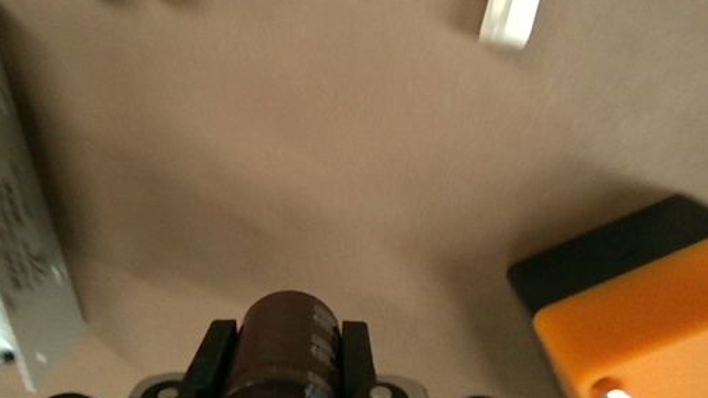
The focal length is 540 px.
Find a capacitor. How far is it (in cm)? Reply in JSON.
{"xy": [282, 379], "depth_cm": 11.7}
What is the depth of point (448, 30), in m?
0.172
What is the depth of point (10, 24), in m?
0.173
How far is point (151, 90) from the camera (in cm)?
17.8
